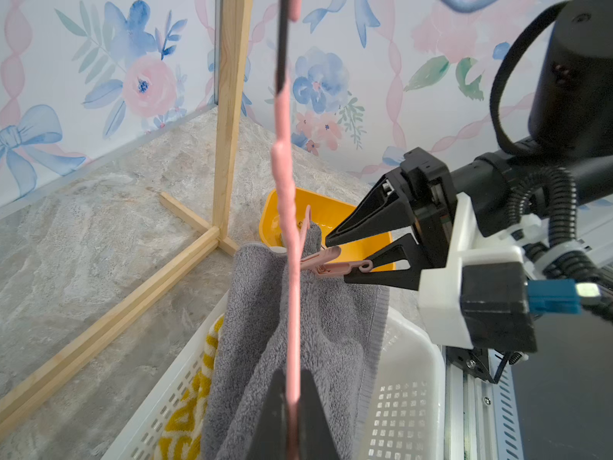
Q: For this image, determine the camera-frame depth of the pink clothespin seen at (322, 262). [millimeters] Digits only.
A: 245
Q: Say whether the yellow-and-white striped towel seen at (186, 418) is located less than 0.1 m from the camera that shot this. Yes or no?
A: no
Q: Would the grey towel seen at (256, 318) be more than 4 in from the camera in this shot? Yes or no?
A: yes
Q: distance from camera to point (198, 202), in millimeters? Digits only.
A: 501
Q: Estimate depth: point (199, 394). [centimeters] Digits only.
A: 23.8
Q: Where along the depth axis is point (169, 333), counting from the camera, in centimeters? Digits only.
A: 34.3
